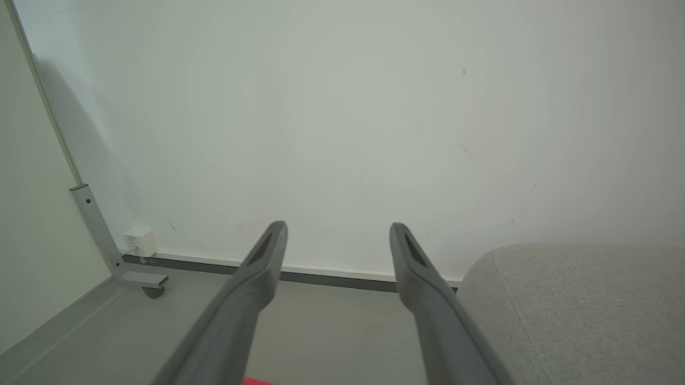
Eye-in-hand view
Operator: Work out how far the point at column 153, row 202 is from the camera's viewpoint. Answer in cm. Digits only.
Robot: 86.0
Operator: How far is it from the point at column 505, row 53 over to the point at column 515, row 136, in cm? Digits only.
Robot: 16.6
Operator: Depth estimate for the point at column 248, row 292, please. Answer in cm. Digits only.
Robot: 7.9
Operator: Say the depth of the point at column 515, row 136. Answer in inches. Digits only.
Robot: 21.8
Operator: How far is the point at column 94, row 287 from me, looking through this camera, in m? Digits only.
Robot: 0.762
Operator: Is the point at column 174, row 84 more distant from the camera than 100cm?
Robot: No
